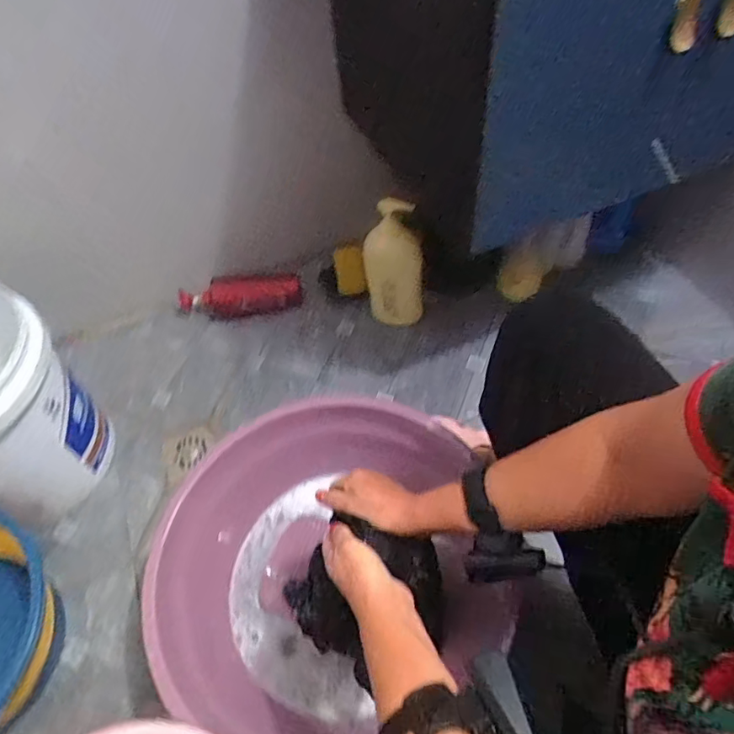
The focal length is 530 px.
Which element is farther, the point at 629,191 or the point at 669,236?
the point at 669,236

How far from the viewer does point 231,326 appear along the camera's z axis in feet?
3.81

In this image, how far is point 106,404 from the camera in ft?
3.50

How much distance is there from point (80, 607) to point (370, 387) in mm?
636

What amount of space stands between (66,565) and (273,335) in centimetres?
55.4

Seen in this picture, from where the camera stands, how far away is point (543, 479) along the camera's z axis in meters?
0.46

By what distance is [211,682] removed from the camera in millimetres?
656

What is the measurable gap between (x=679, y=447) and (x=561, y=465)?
8.9 cm

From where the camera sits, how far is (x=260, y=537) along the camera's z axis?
86.4 centimetres

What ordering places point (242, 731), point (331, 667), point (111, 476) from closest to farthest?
1. point (242, 731)
2. point (331, 667)
3. point (111, 476)

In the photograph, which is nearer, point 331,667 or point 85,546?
point 331,667

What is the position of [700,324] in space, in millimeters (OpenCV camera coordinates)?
(714, -91, 1139)

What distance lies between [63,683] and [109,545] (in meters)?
0.21

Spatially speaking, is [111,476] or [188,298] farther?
[188,298]

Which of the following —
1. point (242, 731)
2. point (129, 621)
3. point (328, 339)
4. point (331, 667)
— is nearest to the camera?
point (242, 731)

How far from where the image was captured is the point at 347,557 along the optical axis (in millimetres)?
493

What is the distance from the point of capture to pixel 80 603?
86.1 centimetres

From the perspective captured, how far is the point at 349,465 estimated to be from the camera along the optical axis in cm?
87.4

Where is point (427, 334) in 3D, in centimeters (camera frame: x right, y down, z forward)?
(12.5, -6.7, 110.3)

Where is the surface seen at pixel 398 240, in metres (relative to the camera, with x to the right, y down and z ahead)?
(0.058, -0.232, 0.973)

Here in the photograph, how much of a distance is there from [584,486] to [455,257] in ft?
2.70

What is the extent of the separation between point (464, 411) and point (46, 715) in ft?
2.66

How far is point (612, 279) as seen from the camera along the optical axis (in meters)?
1.12
